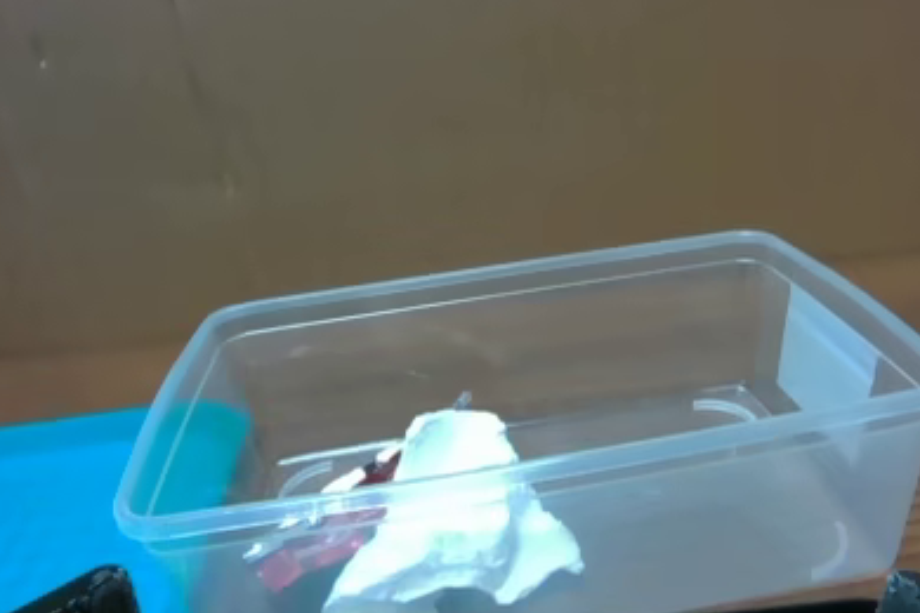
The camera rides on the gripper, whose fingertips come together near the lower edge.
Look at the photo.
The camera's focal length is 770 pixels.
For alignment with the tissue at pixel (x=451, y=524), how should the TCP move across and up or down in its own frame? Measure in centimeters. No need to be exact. left 2 cm / down 11 cm
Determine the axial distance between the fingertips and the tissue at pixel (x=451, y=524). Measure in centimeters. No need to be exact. 15 cm
